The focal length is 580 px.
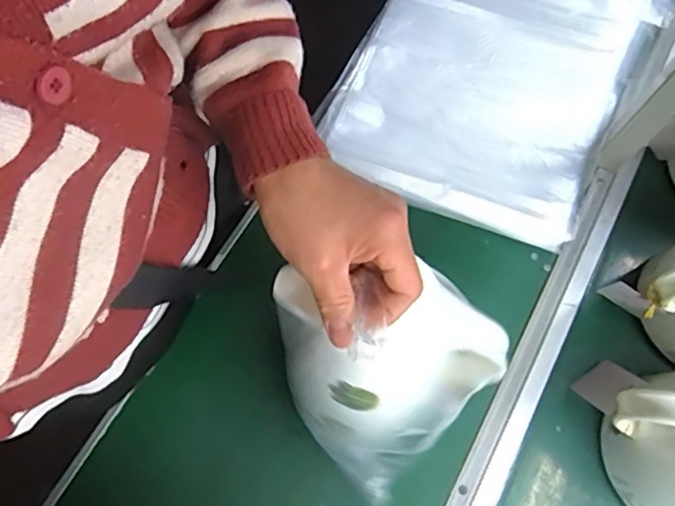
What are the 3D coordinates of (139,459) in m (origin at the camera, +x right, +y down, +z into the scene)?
(-0.205, 0.211, 0.613)

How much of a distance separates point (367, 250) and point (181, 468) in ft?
1.282

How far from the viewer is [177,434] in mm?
623

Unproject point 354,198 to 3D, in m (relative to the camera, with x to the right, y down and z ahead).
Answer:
(0.010, -0.033, 0.343)

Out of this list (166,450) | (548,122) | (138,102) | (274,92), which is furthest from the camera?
(548,122)

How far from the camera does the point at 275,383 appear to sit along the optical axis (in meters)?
0.628

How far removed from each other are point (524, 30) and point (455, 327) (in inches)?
20.75

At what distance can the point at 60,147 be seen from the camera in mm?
242

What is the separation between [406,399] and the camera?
44.6 centimetres

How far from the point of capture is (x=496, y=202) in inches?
27.32

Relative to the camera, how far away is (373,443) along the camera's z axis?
511 mm

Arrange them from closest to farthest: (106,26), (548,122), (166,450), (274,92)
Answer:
(106,26) < (274,92) < (166,450) < (548,122)

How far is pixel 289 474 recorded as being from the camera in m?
0.609

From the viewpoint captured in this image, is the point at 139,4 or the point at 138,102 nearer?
the point at 139,4

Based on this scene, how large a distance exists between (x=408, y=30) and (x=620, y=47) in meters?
0.291

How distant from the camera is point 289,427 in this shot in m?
0.620

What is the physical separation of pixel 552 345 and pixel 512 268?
0.310 ft

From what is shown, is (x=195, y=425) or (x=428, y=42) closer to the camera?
(x=195, y=425)

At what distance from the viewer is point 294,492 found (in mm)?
603

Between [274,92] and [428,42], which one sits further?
[428,42]

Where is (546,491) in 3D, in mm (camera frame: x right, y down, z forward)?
(211, 240, 612)

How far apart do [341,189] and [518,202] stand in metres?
0.411

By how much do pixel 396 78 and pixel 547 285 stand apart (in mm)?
322
